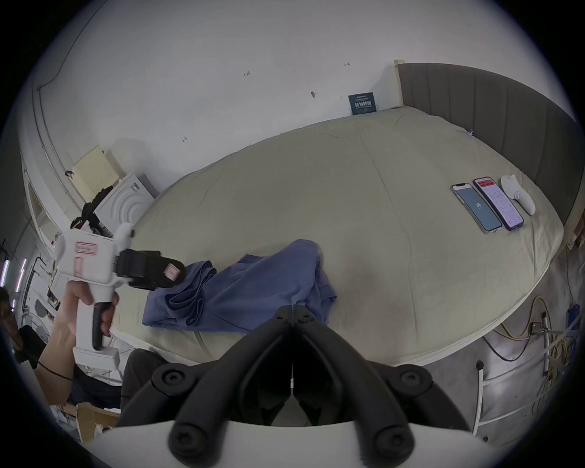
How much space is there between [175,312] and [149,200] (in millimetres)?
1519

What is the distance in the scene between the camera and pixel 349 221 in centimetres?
32.2

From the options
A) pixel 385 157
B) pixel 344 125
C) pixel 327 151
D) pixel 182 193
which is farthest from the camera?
pixel 182 193

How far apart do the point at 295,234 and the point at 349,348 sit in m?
0.29

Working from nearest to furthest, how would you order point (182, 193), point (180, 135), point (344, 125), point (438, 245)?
point (438, 245)
point (344, 125)
point (182, 193)
point (180, 135)

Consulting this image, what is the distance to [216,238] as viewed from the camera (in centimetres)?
43.1

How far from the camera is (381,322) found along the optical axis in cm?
19.2

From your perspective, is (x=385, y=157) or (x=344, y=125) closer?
(x=385, y=157)

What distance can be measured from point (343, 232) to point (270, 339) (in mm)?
267

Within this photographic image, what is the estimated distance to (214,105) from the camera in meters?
0.87

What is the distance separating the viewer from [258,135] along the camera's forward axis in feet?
3.44

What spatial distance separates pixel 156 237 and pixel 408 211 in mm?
881

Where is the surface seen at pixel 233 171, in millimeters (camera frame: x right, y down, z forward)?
(-266, -281, 719)

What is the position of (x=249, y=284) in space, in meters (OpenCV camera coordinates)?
(-0.070, 0.082, 0.269)

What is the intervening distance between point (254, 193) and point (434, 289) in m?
0.50

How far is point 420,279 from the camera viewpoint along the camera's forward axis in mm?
206

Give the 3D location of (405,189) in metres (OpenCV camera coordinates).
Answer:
(0.251, -0.099, 0.323)

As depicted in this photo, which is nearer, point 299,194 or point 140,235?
point 299,194

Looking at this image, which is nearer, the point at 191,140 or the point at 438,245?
the point at 438,245

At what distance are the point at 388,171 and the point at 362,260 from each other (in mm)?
270

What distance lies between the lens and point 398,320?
0.18 m

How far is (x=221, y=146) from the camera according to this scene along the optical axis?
3.589 ft

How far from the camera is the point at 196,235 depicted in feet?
1.56
